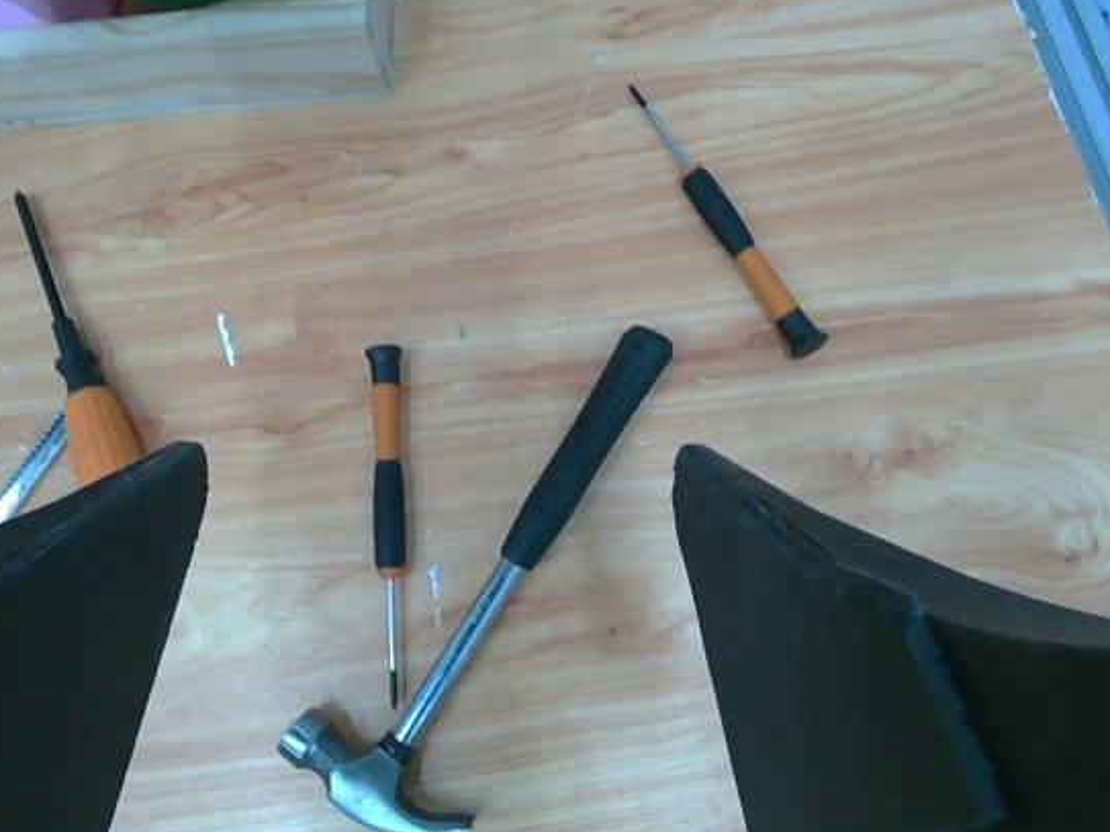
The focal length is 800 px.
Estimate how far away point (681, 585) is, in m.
0.30
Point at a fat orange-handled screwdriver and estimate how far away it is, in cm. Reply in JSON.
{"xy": [101, 438], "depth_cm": 32.8}
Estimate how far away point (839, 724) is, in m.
0.09
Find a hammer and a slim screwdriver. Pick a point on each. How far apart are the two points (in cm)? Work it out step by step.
Hammer: at (364, 779), depth ≈ 28.1 cm
Slim screwdriver: at (383, 356), depth ≈ 33.2 cm
Gap across the image ≈ 15.1 cm
Depth gap = 33.2 - 28.1 = 5.1 cm
Total distance = sqrt(gap across the image^2 + depth gap^2) = sqrt(15.1^2 + 5.1^2) = 15.9 cm
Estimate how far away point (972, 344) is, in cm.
31.6
